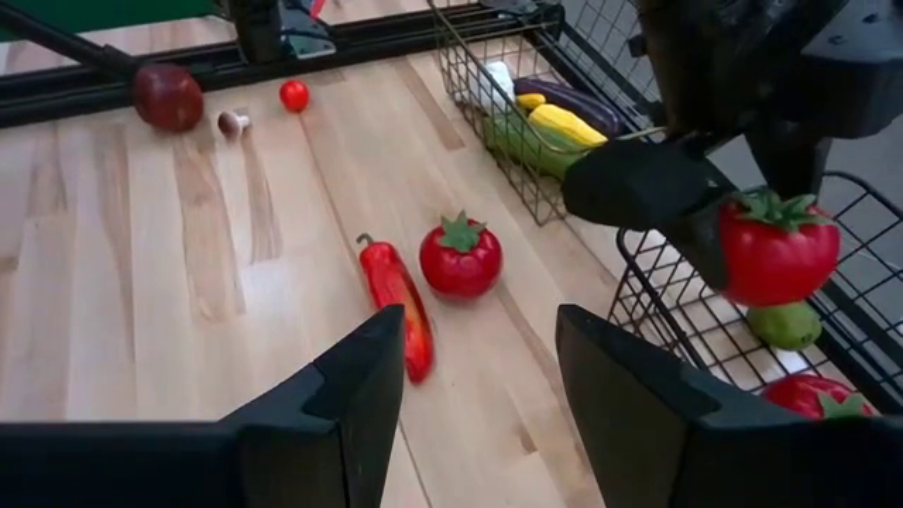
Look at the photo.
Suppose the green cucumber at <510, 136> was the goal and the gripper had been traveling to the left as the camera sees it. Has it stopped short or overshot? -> overshot
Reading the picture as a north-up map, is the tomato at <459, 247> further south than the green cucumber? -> yes
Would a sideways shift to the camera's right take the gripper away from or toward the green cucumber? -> toward
